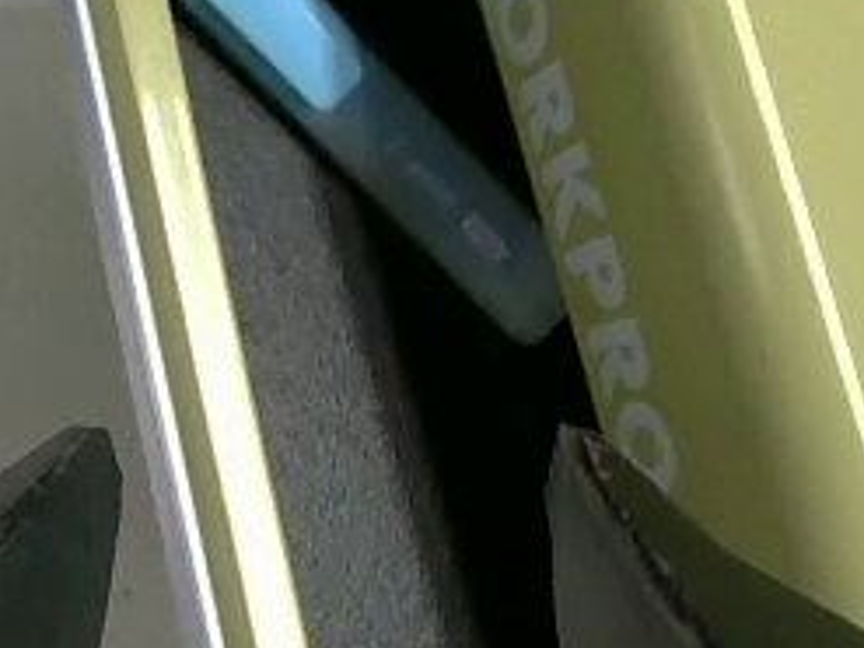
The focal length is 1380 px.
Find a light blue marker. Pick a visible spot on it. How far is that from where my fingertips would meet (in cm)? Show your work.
Where the fingertips would meet: at (331, 465), depth ≈ 14.9 cm
Light blue marker: at (362, 138), depth ≈ 31.3 cm
Ahead = object depth − fingertip depth = 31.3 − 14.9 = 16.4 cm
Right of the fingertips ≈ 0.0 cm
Down from the fingertips ≈ -5.6 cm
Straight-line distance = √(ahead² + right² + down²) = √(16.4² + 0.0² + (-5.6)²) = 17.3 cm
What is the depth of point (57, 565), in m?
0.12
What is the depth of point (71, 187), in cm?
38.7
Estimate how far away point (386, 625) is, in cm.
30.9
